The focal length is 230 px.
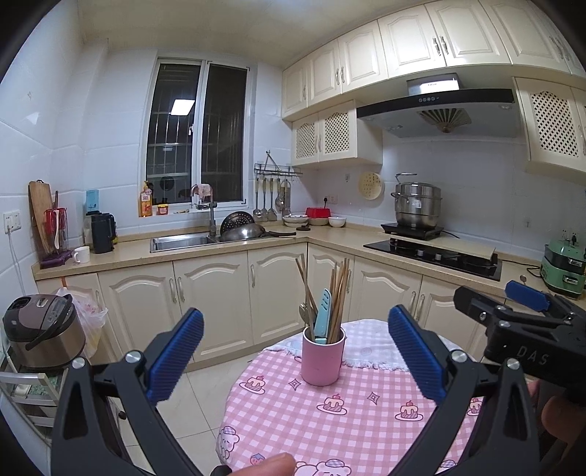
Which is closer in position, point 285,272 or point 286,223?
point 285,272

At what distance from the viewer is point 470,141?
98.1 cm

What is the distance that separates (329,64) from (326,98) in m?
0.304

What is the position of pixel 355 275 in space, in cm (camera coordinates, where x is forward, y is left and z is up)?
(120.5, -33.3, -17.0)

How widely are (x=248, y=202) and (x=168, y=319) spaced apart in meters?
1.179

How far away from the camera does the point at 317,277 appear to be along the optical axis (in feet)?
4.823

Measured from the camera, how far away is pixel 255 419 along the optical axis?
0.976 feet

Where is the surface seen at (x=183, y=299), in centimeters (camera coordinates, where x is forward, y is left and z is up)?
(108.0, 59.8, -29.1)

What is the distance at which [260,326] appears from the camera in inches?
56.09

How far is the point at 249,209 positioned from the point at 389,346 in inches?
64.03

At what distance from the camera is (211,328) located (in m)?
1.207

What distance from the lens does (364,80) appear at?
1066 millimetres

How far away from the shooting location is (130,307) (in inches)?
35.61

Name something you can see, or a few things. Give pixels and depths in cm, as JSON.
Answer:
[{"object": "light-blue flat utensil", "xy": [323, 317], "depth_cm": 42.5}, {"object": "metal spoon", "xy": [305, 313], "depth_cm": 43.2}]

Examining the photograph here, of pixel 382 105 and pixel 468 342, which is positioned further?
pixel 382 105

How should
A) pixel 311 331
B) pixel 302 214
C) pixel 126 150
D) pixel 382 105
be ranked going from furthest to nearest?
pixel 302 214 > pixel 126 150 > pixel 382 105 > pixel 311 331

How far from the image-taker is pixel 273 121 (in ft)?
5.881

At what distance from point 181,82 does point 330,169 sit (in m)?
1.574
